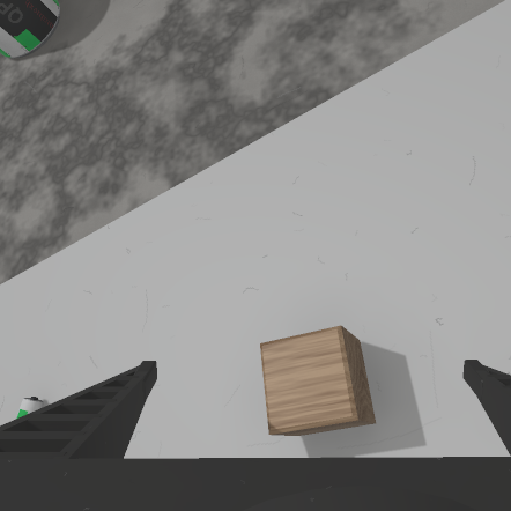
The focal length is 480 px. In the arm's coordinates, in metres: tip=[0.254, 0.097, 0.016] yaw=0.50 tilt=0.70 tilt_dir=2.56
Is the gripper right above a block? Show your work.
Block: at (316, 383)
Where the gripper would land if lowered vertically: (319, 372)
Gap right in the image ≈ -0.002 m
Gap up in the image ≈ -0.004 m
Image right, in the arm's axes = (cos(yaw), sin(yaw)) = (cos(0.50), sin(0.50)) = (0.878, 0.479)
Image up, in the arm's axes = (-sin(yaw), cos(yaw)) = (-0.479, 0.878)
Move = gap right × image right + gap up × image up = -0.002 × (0.878, 0.479) + (-0.004) × (-0.479, 0.878) = (0.000, -0.004) m
New position = tip + move = (0.254, 0.097) + (0.000, -0.004) = (0.254, 0.093) m
Distance to move = √(0.000² + (-0.004)²) = 0.004 m
Lined up (within 0.02 m)? 0.004 < 0.02, so yes
